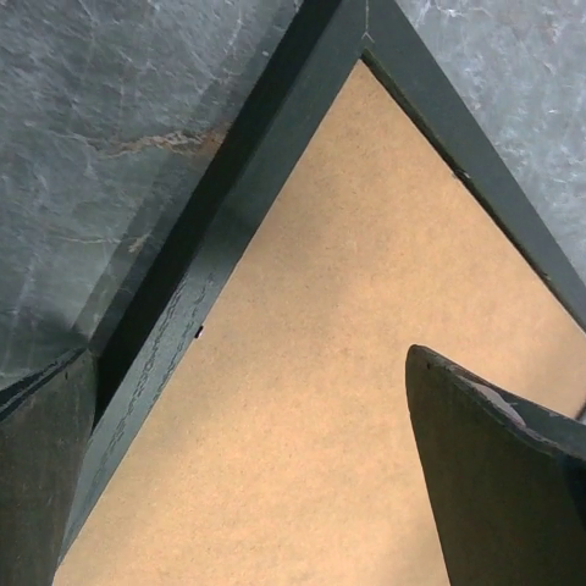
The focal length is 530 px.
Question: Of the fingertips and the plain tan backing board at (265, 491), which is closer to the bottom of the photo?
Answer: The plain tan backing board at (265, 491) is closer to the bottom edge than the fingertips.

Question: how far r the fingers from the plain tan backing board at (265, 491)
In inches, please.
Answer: It's 4.2 in.

